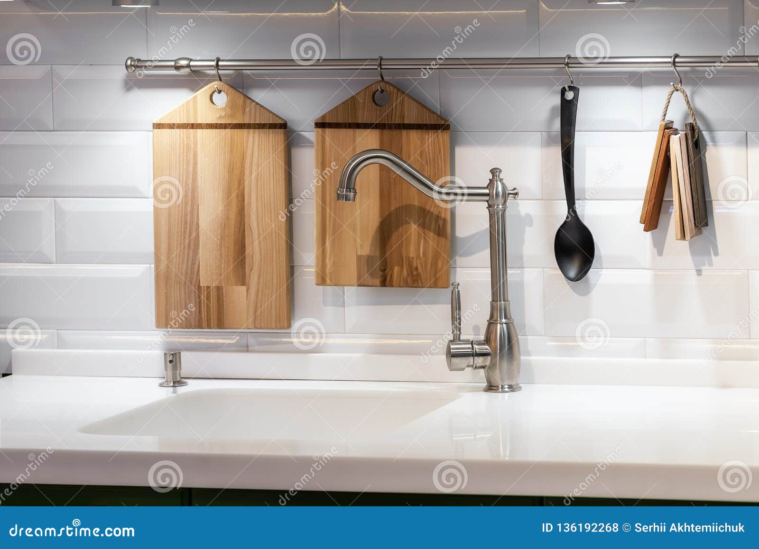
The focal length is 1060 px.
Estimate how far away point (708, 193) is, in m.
1.55
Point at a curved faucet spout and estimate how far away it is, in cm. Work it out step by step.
Position in the image: (407, 174)
Opposite edges: (343, 168), (489, 194)
Size in the image = sqrt((489 - 343)^2 + (194 - 168)^2) = 148 px
True size ≈ 20.7 cm
Distance from the camera = focal length * true size / size in the image = 1060 * 20.7 / 148 = 148.3 cm
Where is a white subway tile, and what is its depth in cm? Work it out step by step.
Position in the image: (439, 305)
Opposite edges: (345, 312), (541, 297)
Size in the image = sqrt((541 - 345)^2 + (312 - 297)^2) = 197 px
True size ≈ 29.9 cm
Distance from the camera = focal length * true size / size in the image = 1060 * 29.9 / 197 = 160.9 cm
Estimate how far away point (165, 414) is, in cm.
152.8
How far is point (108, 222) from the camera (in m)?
1.65
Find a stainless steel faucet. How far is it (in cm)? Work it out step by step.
Position in the image: (501, 315)
Opposite edges: (387, 151), (519, 388)
Size in the image = sqrt((519 - 387)^2 + (388 - 151)^2) = 271 px
True size ≈ 38.8 cm
Distance from the camera = focal length * true size / size in the image = 1060 * 38.8 / 271 = 151.8 cm
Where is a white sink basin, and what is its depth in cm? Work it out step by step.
Position in the image: (274, 412)
Opposite edges: (79, 431), (459, 394)
Size in the image = sqrt((459 - 79)^2 + (431 - 394)^2) = 382 px
True size ≈ 55.9 cm
Distance from the camera = focal length * true size / size in the image = 1060 * 55.9 / 382 = 155.1 cm
